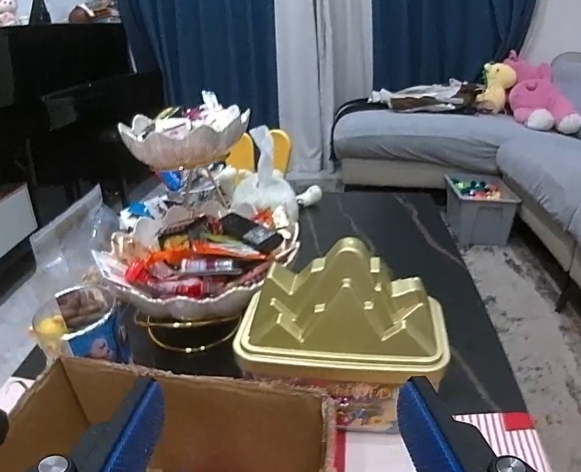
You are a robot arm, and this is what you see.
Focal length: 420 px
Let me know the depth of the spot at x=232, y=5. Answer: about 2.29 m
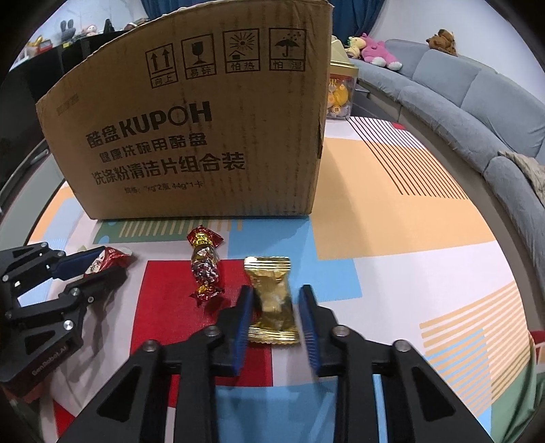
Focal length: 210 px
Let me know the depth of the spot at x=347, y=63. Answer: about 0.22 m
